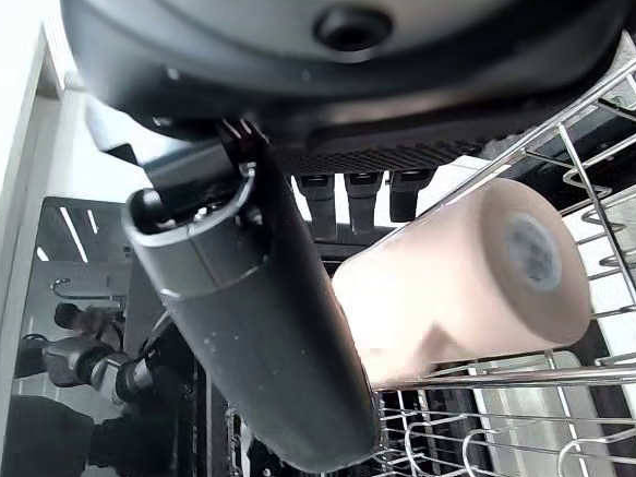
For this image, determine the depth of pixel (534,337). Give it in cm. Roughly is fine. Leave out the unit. 12
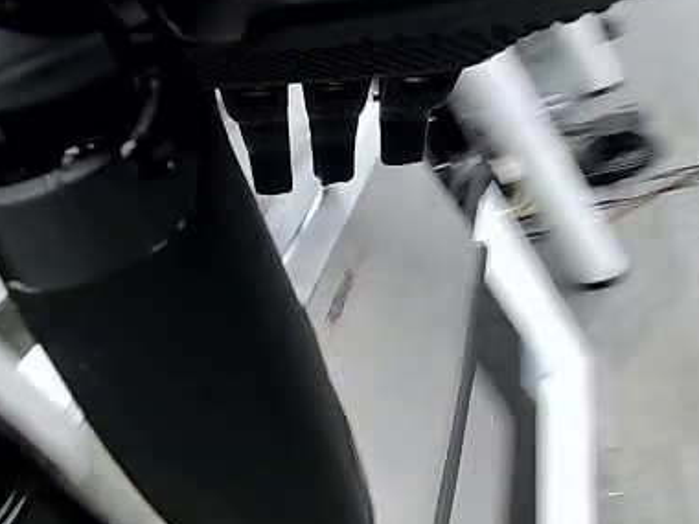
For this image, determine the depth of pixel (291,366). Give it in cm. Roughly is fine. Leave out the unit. 8
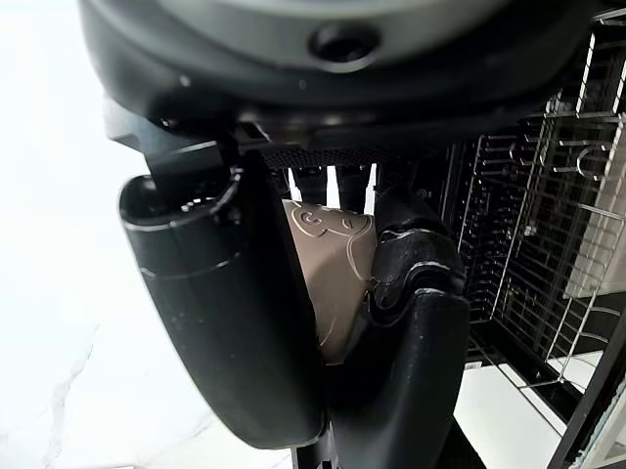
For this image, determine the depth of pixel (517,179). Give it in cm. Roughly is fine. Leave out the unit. 45
